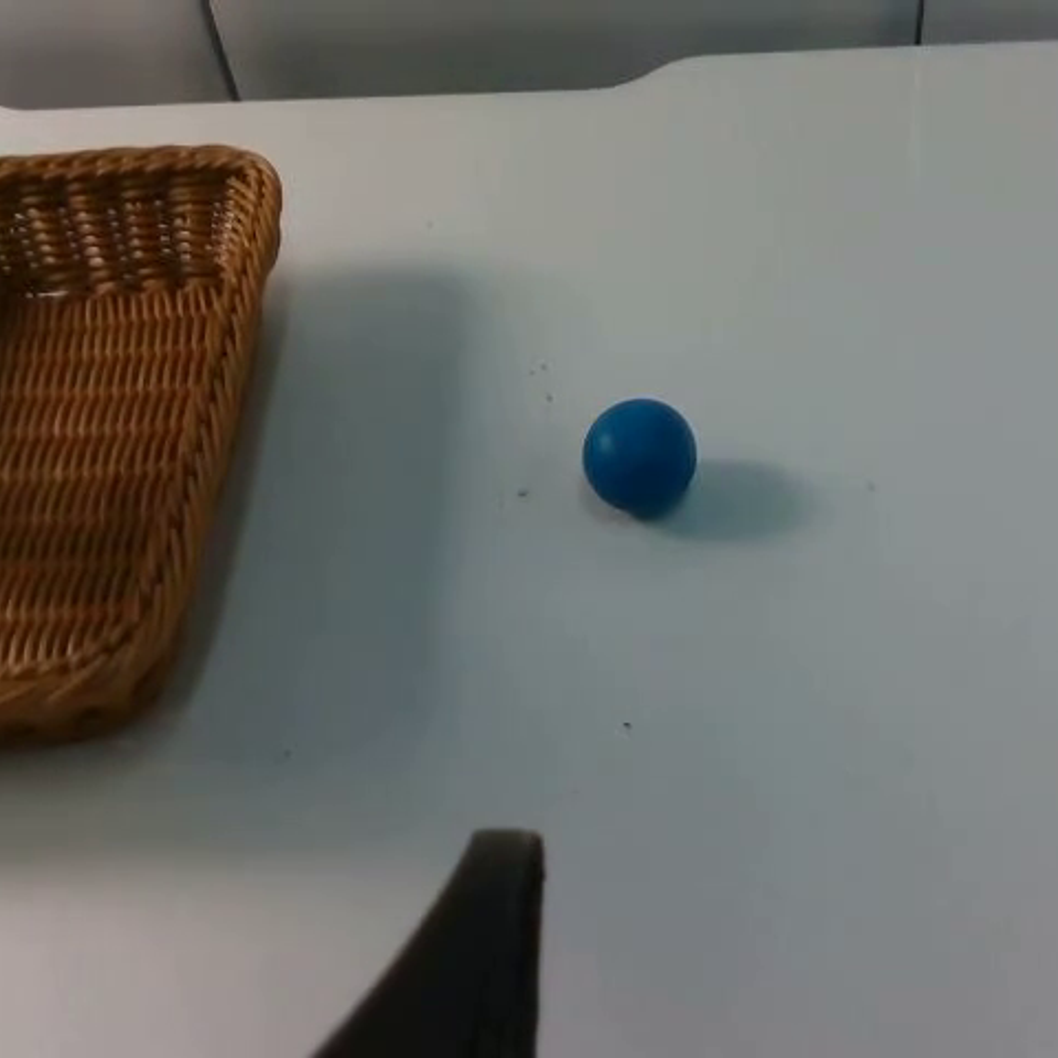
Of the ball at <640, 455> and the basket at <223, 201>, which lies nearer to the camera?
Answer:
The ball
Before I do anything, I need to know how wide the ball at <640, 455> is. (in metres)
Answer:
~0.044 m
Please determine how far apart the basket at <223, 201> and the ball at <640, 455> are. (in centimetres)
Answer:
~25.4 cm
